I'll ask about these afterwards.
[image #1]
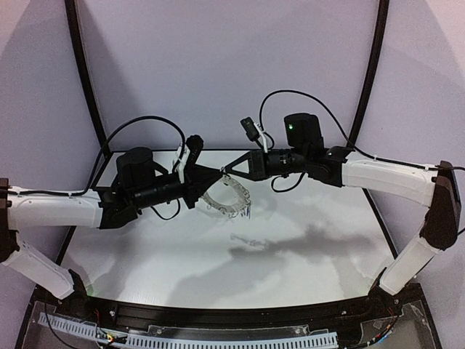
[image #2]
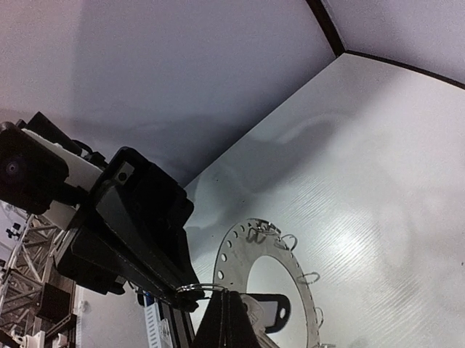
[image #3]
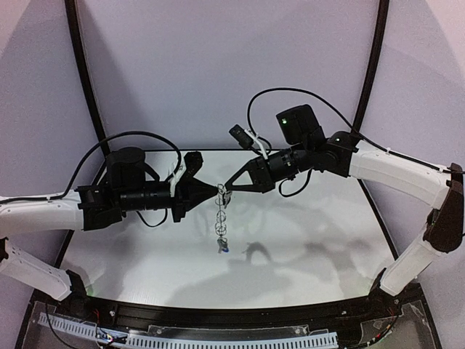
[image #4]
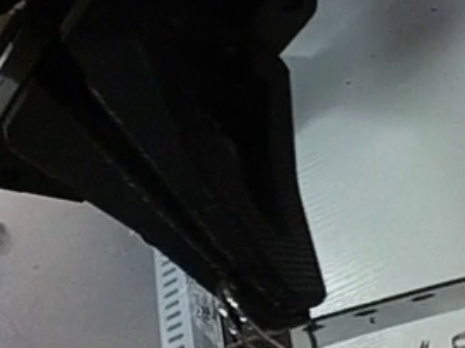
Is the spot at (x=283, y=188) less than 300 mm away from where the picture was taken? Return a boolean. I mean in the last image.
true
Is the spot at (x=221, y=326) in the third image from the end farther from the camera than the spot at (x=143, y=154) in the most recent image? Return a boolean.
false
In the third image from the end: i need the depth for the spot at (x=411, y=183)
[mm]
314
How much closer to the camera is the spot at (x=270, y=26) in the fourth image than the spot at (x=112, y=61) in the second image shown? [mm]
368
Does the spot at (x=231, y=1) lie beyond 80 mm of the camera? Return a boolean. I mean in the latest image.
true
